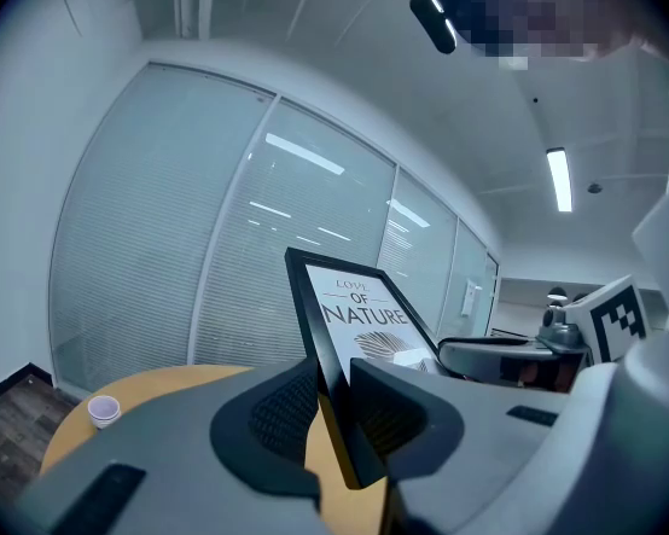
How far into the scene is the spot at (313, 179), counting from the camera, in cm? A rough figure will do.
about 116 cm

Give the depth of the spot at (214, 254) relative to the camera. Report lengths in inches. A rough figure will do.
about 36 in

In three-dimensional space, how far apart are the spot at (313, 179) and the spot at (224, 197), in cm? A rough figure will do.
about 58 cm

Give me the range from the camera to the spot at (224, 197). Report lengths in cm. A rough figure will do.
about 91 cm

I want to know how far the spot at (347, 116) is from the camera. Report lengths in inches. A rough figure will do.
about 50 in

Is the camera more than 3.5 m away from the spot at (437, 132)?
no

